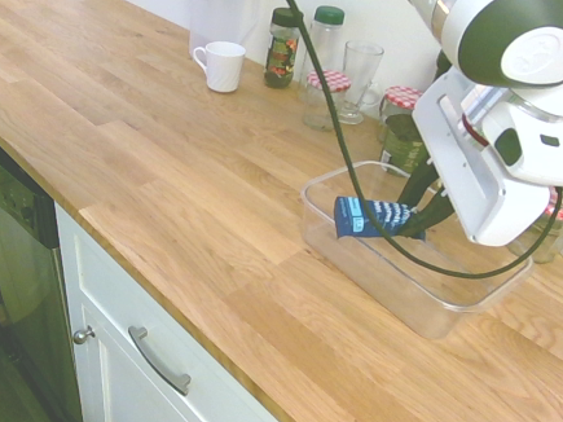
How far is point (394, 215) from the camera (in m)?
0.62
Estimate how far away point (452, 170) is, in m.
0.52
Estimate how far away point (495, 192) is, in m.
0.46
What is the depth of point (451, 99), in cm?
54.0
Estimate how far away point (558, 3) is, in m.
0.33
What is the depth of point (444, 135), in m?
0.54
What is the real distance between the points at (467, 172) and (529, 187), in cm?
6.7
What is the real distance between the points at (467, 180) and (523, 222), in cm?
6.5
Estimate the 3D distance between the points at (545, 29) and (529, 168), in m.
0.12
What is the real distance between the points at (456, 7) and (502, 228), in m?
0.20
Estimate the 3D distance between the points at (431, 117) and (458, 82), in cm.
4.8
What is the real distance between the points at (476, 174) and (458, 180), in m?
0.02
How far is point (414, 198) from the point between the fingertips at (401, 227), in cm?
4.2
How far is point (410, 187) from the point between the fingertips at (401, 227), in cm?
5.3
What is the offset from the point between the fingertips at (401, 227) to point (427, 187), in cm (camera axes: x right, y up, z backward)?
1.6, 4.7, 3.8
